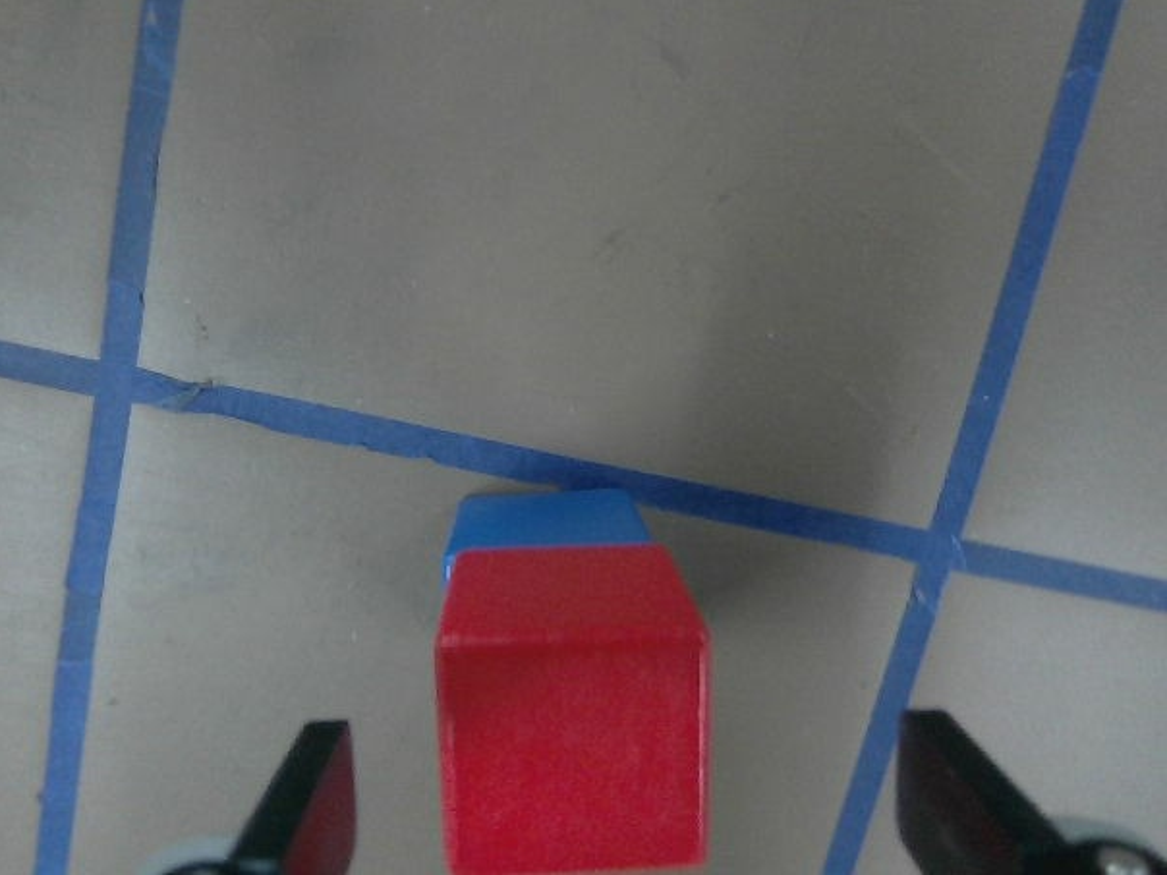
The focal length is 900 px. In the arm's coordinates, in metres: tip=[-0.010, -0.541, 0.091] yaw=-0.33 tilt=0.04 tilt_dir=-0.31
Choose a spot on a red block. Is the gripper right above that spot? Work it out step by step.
Red block: pixel (572, 648)
Spot straight below the gripper: (618, 733)
Offset right in the picture ≈ -0.008 m
Offset up in the picture ≈ 0.016 m
Picture right, in the arm's axes = (cos(yaw), sin(yaw)) = (cos(-0.33), sin(-0.33)) = (0.946, -0.324)
Picture up, in the arm's axes = (-sin(yaw), cos(yaw)) = (0.324, 0.946)
Move = offset right × picture right + offset up × picture up = -0.008 × (0.946, -0.324) + 0.016 × (0.324, 0.946) = (-0.002, 0.018) m
Goal = tip + move = (-0.010, -0.541) + (-0.002, 0.018) = (-0.012, -0.523) m
Length of the move = √((-0.002)² + 0.018²) = 0.018 m
Lined up (within 0.02 m)? 0.018 < 0.02, so yes
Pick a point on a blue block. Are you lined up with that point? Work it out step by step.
Blue block: pixel (597, 516)
Spot straight below the gripper: (618, 733)
Offset right in the picture ≈ 0.003 m
Offset up in the picture ≈ 0.023 m
Picture right, in the arm's axes = (cos(yaw), sin(yaw)) = (cos(-0.33), sin(-0.33)) = (0.946, -0.324)
Picture up, in the arm's axes = (-sin(yaw), cos(yaw)) = (0.324, 0.946)
Move = offset right × picture right + offset up × picture up = 0.003 × (0.946, -0.324) + 0.023 × (0.324, 0.946) = (0.010, 0.021) m
Goal = tip + move = (-0.010, -0.541) + (0.010, 0.021) = (0.000, -0.520) m
Length of the move = √(0.010² + 0.021²) = 0.023 m
Lined up (within 0.02 m)? 0.023 ≥ 0.02, so no
